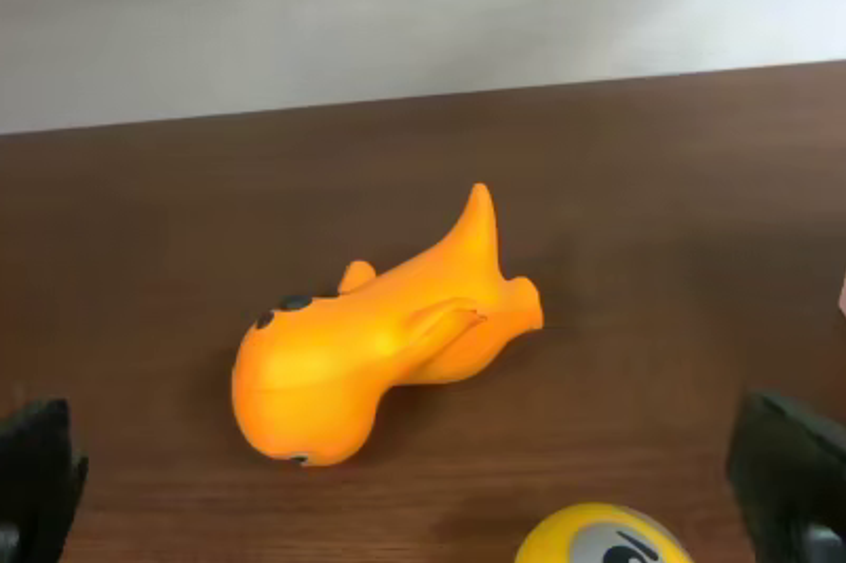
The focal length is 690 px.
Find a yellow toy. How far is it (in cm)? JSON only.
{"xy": [416, 323], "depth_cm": 28.3}
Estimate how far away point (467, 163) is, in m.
0.505
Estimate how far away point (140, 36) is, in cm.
61.0
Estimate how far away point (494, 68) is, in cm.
60.5
